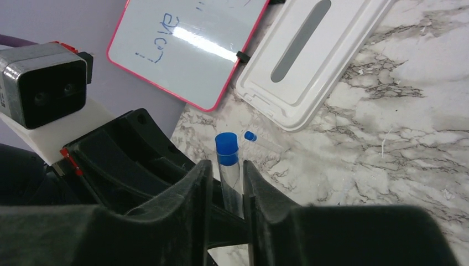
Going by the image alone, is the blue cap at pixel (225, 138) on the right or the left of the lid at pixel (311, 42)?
Left.
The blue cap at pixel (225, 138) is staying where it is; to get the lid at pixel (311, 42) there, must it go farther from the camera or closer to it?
Closer.
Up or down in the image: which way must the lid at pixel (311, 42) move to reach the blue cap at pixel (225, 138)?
Down.
